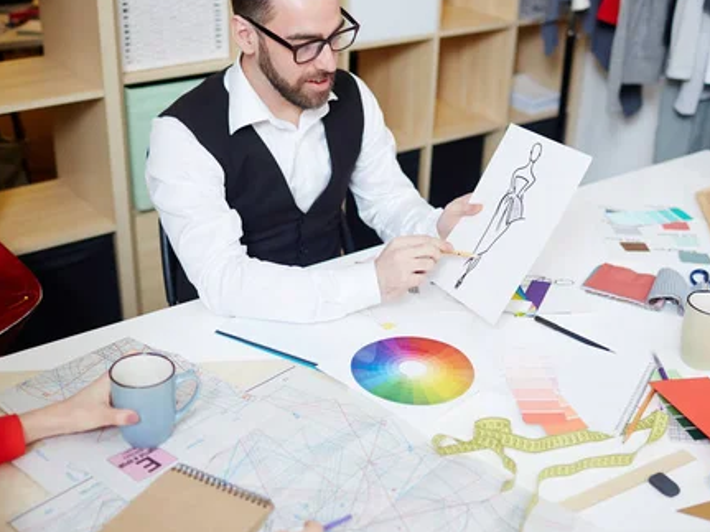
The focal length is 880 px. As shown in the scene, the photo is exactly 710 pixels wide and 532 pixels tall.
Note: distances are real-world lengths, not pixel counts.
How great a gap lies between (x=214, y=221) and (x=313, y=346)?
0.36 meters

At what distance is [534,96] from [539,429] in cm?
251

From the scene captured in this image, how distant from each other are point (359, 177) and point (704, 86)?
5.12 ft

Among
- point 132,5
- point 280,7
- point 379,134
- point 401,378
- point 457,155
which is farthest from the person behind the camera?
point 457,155

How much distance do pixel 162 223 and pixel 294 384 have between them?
1.85 feet

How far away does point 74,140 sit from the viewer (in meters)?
2.65

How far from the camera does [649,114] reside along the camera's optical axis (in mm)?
3267

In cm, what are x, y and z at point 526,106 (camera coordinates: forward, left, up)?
(351, -68, 64)

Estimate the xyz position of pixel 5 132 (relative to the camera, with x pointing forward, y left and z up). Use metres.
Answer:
(4.22, 1.65, 0.63)

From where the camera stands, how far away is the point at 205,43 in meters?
2.58

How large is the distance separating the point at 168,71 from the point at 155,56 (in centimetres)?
5

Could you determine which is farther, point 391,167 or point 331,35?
point 391,167

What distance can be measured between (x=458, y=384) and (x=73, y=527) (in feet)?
1.92

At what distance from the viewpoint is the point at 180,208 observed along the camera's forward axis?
1640 mm

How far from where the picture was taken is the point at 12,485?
111cm

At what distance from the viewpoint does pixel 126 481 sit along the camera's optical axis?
1109mm

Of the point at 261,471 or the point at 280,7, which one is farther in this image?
the point at 280,7

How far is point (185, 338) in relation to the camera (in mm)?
1449

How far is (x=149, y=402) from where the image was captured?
1.14m

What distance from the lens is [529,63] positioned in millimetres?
3667

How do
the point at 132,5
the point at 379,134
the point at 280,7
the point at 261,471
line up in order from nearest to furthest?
the point at 261,471
the point at 280,7
the point at 379,134
the point at 132,5

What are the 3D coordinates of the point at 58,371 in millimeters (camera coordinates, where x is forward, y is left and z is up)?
(1339, 449, -160)

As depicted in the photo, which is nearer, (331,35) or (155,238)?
(331,35)
